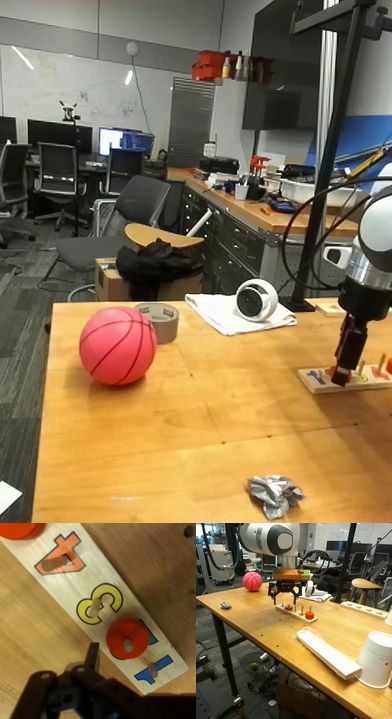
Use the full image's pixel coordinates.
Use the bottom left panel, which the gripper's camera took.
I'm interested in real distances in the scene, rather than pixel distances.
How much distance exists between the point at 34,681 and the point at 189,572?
0.143m

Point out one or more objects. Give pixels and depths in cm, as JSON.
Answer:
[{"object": "light wooden board", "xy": [71, 586], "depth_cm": 17.2}]

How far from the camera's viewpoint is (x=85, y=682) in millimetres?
104

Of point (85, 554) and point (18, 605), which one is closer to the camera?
point (85, 554)

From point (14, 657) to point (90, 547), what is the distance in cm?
12.9

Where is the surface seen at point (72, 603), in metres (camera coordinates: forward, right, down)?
(0.178, -0.022, -0.015)

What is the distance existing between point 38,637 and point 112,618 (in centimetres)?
7.3

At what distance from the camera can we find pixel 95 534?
0.157 m

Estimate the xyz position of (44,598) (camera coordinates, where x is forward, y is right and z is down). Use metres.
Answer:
(0.180, -0.047, -0.019)

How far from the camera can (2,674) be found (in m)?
0.214

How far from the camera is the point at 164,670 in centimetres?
19.7

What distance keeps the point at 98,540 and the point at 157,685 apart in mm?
152

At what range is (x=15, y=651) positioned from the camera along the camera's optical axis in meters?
0.202

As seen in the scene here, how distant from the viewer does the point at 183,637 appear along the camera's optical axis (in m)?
0.185

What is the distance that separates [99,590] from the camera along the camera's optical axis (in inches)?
6.73

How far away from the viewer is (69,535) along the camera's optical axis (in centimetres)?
15.7

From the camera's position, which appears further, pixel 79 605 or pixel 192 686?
pixel 192 686
